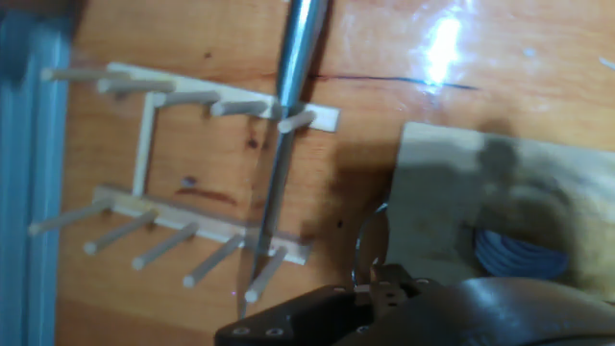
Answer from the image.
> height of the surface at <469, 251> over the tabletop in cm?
Roughly 1.5 centimetres.
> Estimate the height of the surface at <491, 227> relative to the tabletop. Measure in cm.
Roughly 1.5 centimetres.
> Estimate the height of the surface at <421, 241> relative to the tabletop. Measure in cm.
Roughly 1.5 centimetres.
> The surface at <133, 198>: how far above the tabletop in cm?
Roughly 1.7 centimetres.
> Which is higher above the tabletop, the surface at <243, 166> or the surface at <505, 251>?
The surface at <505, 251>.
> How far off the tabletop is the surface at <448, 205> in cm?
Roughly 1.5 centimetres.
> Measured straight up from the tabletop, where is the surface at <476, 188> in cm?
Roughly 1.5 centimetres.
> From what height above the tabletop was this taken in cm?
Roughly 37.8 centimetres.
